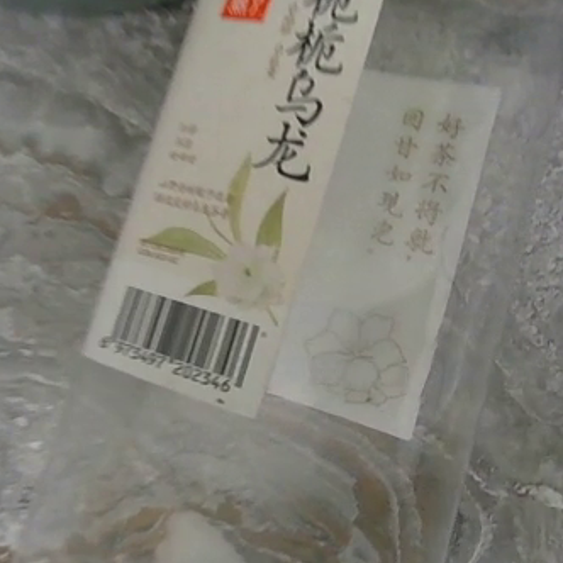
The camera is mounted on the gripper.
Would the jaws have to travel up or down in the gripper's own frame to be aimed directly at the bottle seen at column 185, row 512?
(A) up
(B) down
B
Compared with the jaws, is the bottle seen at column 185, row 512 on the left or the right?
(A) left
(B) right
A
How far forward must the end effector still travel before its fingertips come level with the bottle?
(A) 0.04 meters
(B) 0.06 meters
A
